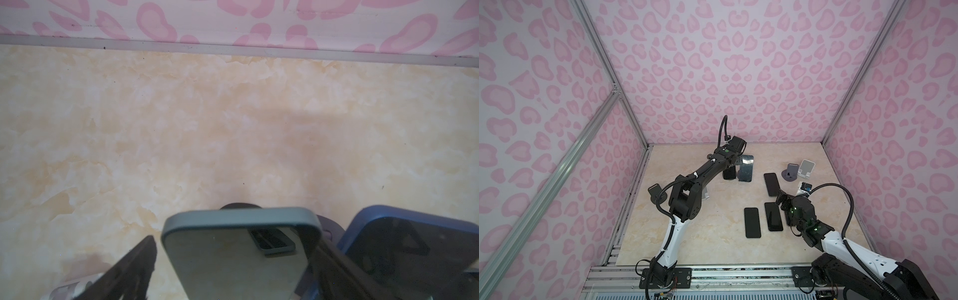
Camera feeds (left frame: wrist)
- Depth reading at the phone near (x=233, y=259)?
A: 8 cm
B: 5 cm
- A
